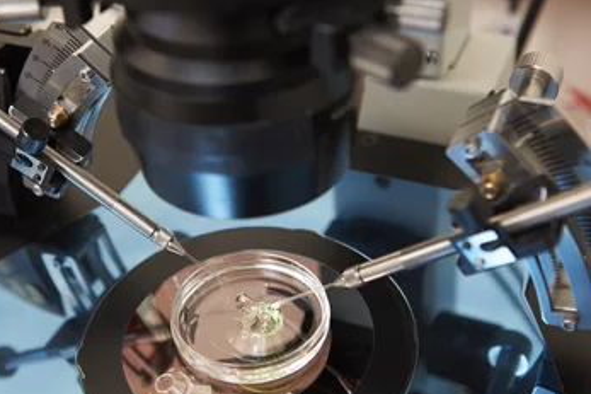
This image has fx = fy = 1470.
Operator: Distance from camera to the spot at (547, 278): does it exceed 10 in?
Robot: yes
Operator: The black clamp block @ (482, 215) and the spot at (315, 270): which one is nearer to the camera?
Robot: The black clamp block @ (482, 215), by the look of it.
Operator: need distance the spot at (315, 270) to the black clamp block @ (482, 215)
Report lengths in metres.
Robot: Looks like 0.129 m.
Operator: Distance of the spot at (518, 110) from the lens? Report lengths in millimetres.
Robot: I'd estimate 479 mm.
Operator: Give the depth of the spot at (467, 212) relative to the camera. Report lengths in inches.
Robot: Roughly 18.3 in from the viewpoint.
